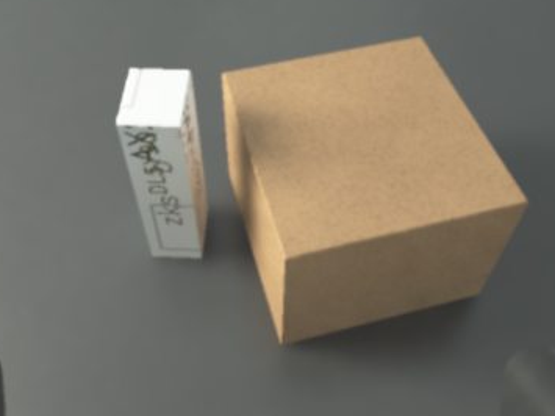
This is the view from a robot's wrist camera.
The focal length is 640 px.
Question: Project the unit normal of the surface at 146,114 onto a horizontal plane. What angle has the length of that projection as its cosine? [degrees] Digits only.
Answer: 89

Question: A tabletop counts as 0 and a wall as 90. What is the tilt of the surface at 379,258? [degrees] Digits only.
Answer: 90

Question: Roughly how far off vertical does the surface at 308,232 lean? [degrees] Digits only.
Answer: 90

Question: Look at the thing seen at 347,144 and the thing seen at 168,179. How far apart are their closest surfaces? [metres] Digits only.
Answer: 0.02

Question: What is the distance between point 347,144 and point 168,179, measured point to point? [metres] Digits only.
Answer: 0.09

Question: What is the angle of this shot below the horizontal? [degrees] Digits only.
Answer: 54

